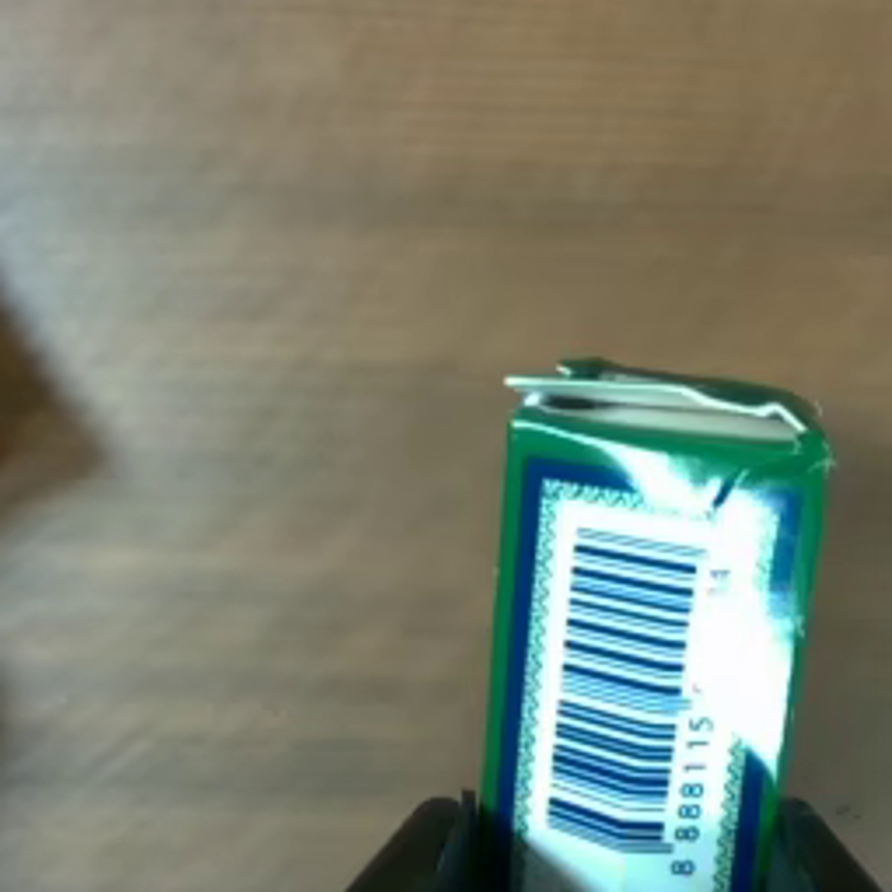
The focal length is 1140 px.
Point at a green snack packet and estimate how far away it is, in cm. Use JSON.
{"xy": [669, 466], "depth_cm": 7.9}
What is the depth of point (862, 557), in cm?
13.5
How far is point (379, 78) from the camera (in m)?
0.137
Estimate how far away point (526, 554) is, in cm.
8.2
